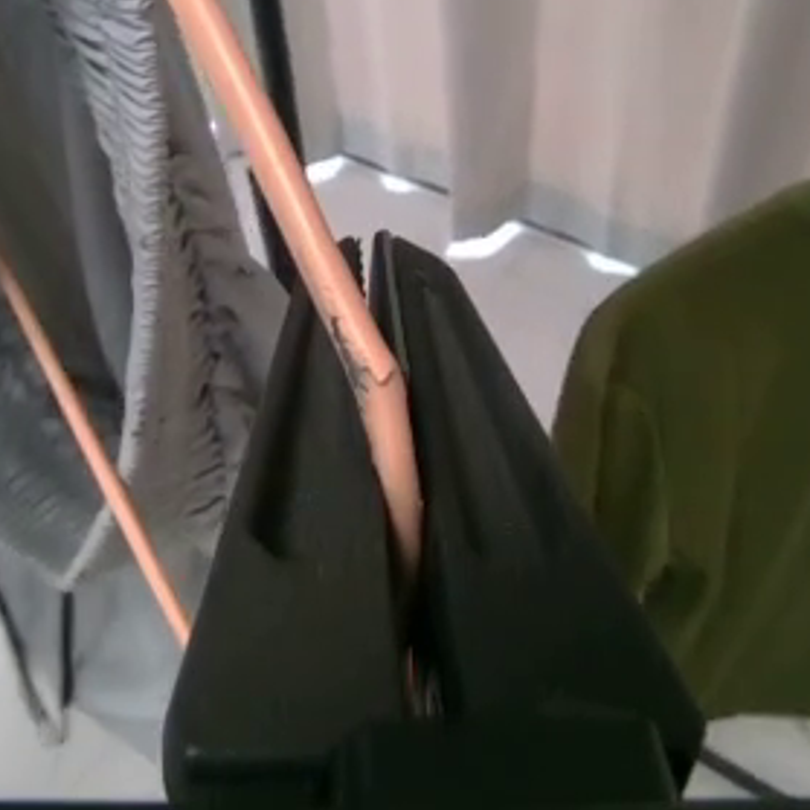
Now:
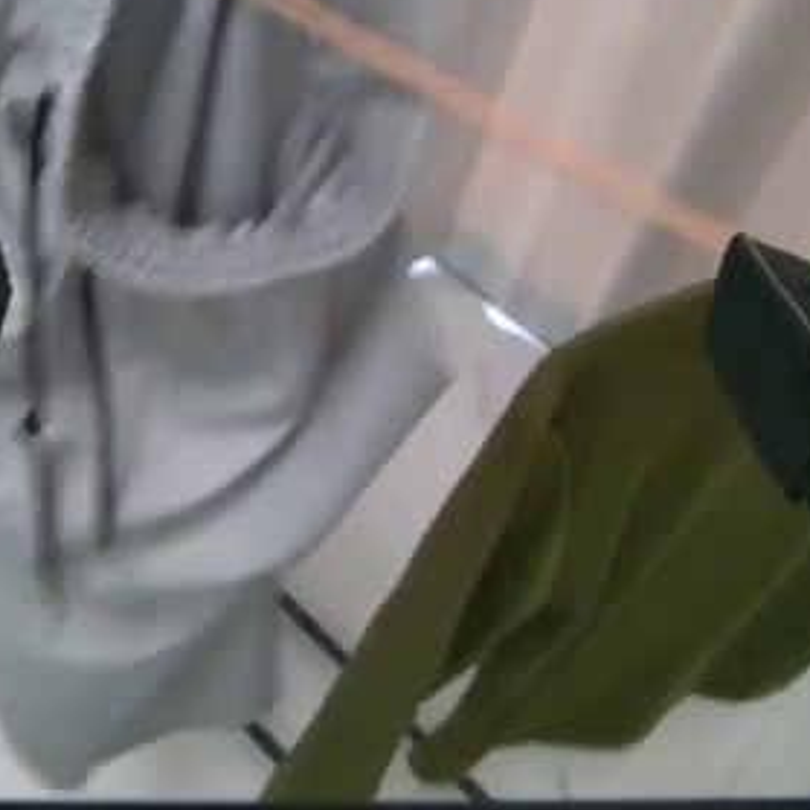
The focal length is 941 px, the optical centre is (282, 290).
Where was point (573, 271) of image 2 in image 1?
[666, 195]
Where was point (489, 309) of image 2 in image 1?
[589, 255]
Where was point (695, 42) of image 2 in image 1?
out of view
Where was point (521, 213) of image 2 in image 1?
[595, 152]
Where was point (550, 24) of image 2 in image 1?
out of view
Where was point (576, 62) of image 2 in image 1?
out of view
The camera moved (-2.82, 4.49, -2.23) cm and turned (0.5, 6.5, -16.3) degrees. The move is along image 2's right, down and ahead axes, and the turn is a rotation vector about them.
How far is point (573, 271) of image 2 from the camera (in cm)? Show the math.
In image 1: (666, 195)
Lens distortion: small
Corrected for the turn = (666, 195) rotated by (-0.5, -6.5, 16.3) degrees = (557, 299)
Disparity in y = 299 - 271 = 28 px
Pixels from centre = 299 - 290 = 9 px
Depth = (focal length × move down - pixels from centre × move ahead) / disparity = (941 × 4.49 - 9 × (-2.23)) / 28 = (4225.09 - (-20.07)) / 28 = 4245.16 / 28 = 151.6 cm
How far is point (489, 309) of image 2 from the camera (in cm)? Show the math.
In image 1: (589, 255)
Lens distortion: small
Corrected for the turn = (589, 255) rotated by (-0.5, -6.5, 16.3) degrees = (472, 334)
Disparity in y = 334 - 309 = 25 px
Pixels from centre = 334 - 290 = 44 px
Depth = (focal length × move down - pixels from centre × move ahead) / disparity = (941 × 4.49 - 44 × (-2.23)) / 25 = (4225.09 - (-98.12)) / 25 = 4323.21 / 25 = 172.9 cm
